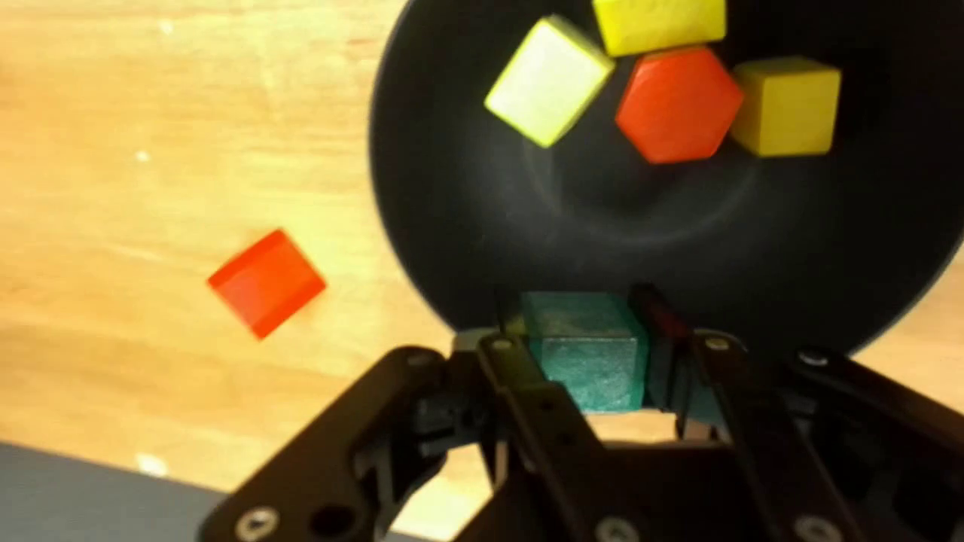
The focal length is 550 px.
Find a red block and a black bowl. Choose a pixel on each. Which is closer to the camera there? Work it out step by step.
Red block: pixel (684, 95), depth: about 17.9 cm
Black bowl: pixel (791, 247), depth: about 19.9 cm
Compare the depths: 17.9 < 19.9
Closer to the camera: red block
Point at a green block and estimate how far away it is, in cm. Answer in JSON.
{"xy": [587, 336], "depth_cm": 14.5}
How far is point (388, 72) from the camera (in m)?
0.16
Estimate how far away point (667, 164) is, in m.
0.22
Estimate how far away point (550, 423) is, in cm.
9.2
